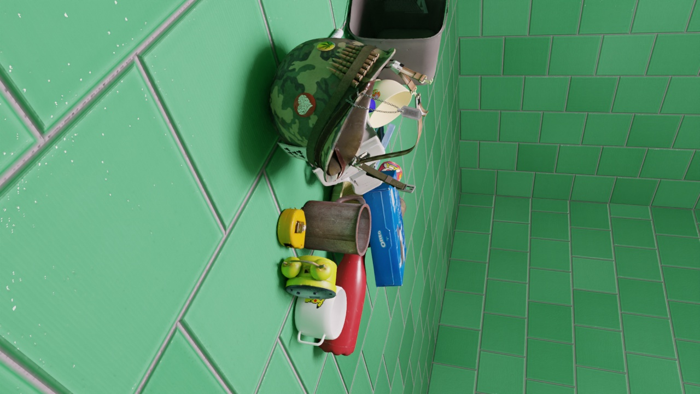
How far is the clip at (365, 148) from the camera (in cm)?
87.5
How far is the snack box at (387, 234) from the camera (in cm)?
105.8
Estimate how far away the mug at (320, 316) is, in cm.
87.5
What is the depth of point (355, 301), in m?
0.94
